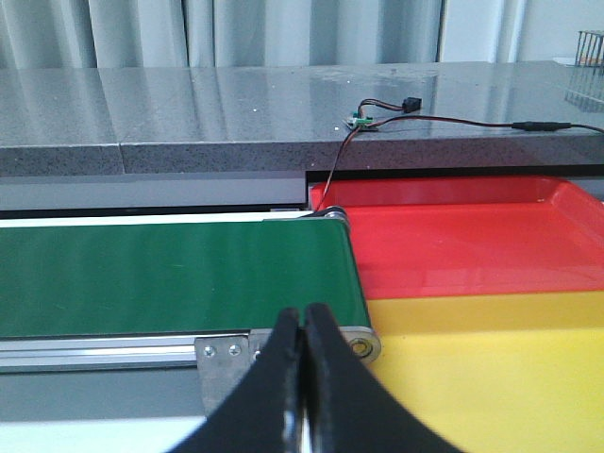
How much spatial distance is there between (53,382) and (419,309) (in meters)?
0.268

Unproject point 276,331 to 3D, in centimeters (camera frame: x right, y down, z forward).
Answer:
(-0.5, 2.4, 9.8)

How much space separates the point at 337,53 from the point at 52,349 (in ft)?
3.096

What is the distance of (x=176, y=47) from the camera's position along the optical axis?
3.388ft

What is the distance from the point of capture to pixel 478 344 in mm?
366

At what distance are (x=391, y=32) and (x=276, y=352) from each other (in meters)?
1.082

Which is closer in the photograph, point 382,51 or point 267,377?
point 267,377

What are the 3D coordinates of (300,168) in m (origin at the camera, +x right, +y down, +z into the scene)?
(0.002, -0.058, 0.568)

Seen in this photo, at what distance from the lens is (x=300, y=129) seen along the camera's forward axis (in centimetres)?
59.7

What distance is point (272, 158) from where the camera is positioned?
0.561 m

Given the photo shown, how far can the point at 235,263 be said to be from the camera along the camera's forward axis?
0.359m

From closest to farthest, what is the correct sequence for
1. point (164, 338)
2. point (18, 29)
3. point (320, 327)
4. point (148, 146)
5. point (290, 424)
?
point (290, 424) → point (320, 327) → point (164, 338) → point (148, 146) → point (18, 29)

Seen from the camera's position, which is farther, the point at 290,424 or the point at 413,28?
the point at 413,28

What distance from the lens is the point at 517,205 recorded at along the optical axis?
0.593 metres

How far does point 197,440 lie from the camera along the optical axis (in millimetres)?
63

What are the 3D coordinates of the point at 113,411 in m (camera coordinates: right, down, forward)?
(-0.125, 0.131, 0.315)

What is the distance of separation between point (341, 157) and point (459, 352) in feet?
0.908

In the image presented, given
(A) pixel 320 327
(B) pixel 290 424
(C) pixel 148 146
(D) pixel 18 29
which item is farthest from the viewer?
(D) pixel 18 29

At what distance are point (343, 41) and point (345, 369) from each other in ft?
3.505

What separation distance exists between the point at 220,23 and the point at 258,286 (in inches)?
32.96

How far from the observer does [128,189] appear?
0.589 meters

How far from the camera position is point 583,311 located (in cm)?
37.9
